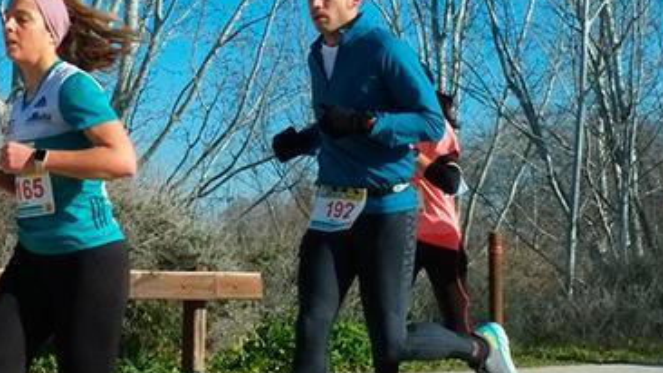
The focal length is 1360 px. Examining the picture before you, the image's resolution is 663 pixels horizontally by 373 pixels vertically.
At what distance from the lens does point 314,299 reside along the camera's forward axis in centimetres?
503

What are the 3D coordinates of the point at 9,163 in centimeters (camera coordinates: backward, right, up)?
(-416, -98, 7)

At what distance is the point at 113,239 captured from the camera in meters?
4.42

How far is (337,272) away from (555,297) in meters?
15.1

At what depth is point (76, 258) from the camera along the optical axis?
4318 millimetres

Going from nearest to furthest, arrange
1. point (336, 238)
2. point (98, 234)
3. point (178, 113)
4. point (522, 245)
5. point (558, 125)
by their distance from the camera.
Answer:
point (98, 234) → point (336, 238) → point (178, 113) → point (558, 125) → point (522, 245)

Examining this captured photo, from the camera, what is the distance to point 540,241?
2736 centimetres

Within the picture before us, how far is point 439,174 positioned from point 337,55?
877 mm

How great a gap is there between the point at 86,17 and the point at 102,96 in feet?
1.43

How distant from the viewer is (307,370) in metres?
4.96

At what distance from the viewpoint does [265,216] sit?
53.1ft

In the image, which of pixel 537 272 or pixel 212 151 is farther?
pixel 537 272

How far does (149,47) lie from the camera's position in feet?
45.7

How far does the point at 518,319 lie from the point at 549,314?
0.45 meters

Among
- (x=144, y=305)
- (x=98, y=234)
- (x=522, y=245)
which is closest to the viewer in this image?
(x=98, y=234)

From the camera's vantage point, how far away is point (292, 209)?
20.0 metres

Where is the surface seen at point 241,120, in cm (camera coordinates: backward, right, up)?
(-1563, -103, 76)

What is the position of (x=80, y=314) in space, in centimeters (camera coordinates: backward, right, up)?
(-432, -79, -40)

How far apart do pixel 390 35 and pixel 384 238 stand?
0.77 meters

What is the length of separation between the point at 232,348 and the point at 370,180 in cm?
712

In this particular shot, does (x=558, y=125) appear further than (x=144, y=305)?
Yes

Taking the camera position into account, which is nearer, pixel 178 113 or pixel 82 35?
pixel 82 35

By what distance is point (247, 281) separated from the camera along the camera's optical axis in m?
10.8
